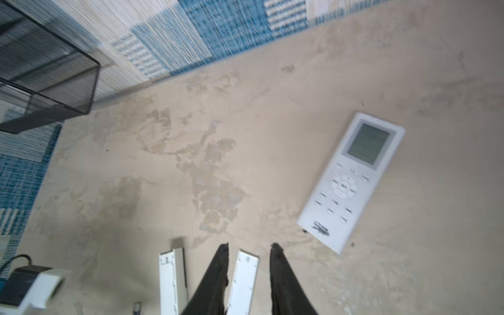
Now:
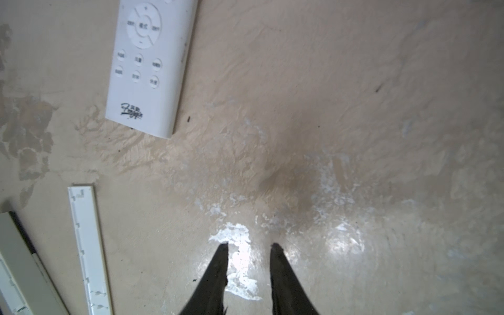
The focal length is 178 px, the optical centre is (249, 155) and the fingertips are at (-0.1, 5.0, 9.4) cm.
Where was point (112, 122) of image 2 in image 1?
[289, 222]
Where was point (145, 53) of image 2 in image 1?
[341, 200]
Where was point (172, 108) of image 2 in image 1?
[348, 237]
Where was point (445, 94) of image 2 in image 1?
out of view
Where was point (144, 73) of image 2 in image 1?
[337, 211]
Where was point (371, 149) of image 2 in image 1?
out of view
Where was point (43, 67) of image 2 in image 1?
[250, 170]
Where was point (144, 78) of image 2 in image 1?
[337, 214]
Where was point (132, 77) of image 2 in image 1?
[328, 210]
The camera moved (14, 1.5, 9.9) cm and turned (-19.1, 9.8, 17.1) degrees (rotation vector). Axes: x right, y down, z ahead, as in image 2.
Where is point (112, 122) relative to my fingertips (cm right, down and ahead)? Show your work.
Match in image 1: (289, 222)
Lens distortion: small
With the camera's turn undone = (289, 222) rotated by (19.1, -9.8, -17.1) degrees = (265, 151)
Disparity in x = 265 - 112 = 153 px
Pixels from centre = 265 - 249 = 16 px
Depth = (focal length × move right - pixels from centre × move ahead) / disparity = (178 × 14 - 16 × 9.9) / 153 = (2492 - 158.4) / 153 = 2333.6 / 153 = 15.3 cm
Right of the camera ≈ -11.8 cm
Down from the camera ≈ -2.6 cm
From the fingertips = (right, down, depth) - fingertips = (-11.8, -2.6, 15.3) - (-0.1, 5.0, 9.4) = (-11.7, -7.6, 5.9) cm
Would closing now pinch that exact spot? no
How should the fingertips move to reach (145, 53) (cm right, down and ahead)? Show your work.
Match in image 1: (341, 200)
Lens distortion: small
With the camera's turn undone = (341, 200) rotated by (19.1, -9.8, -17.1) degrees = (305, 117)
Disparity in x = 305 - 145 = 160 px
Pixels from centre = 305 - 249 = 56 px
Depth = (focal length × move right - pixels from centre × move ahead) / disparity = (178 × 14 - 56 × 9.9) / 160 = (2492 - 554.4) / 160 = 1937.6 / 160 = 12.1 cm
Right of the camera ≈ -7.1 cm
Down from the camera ≈ -6.5 cm
From the fingertips = (right, down, depth) - fingertips = (-7.1, -6.5, 12.1) - (-0.1, 5.0, 9.4) = (-7.0, -11.5, 2.7) cm
Would closing now pinch that exact spot? no
